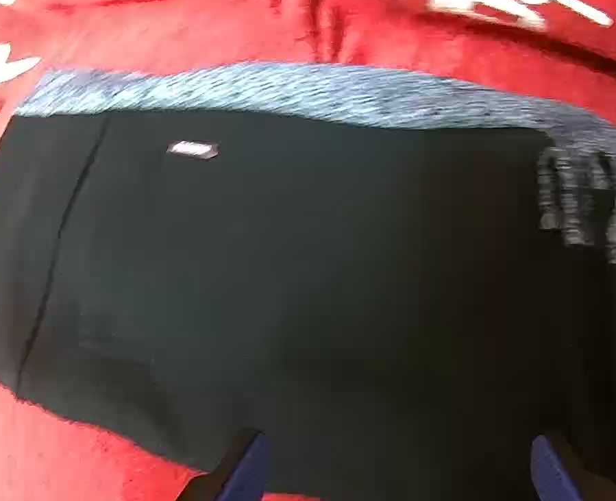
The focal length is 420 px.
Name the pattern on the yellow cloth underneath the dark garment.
The cloth underneath is red, not yellow.
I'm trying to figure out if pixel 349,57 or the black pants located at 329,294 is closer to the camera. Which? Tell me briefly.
That's the black pants located at 329,294.
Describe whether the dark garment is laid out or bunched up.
It is laid out mostly flat.
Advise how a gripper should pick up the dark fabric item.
Pinch an edge, such as the grey band, and lift slowly so that the cloth underneath isn't grabbed too.
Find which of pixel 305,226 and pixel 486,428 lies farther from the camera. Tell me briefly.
Farther: pixel 305,226
